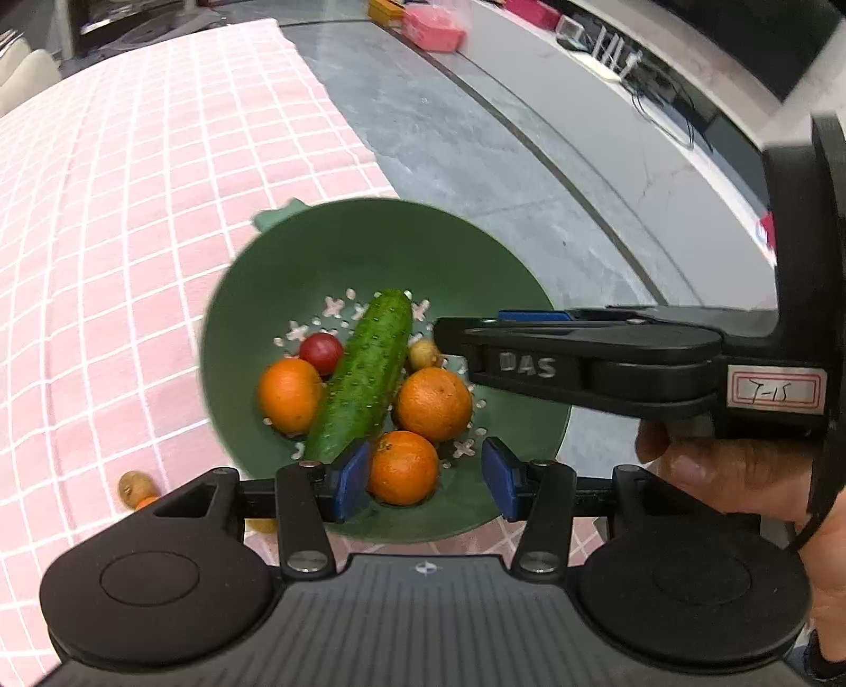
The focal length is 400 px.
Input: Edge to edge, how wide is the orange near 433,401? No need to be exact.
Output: 45 mm
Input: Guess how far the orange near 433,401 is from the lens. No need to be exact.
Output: 229 mm
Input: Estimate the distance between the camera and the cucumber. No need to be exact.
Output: 210 mm
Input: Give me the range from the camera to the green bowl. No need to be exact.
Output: 255 mm
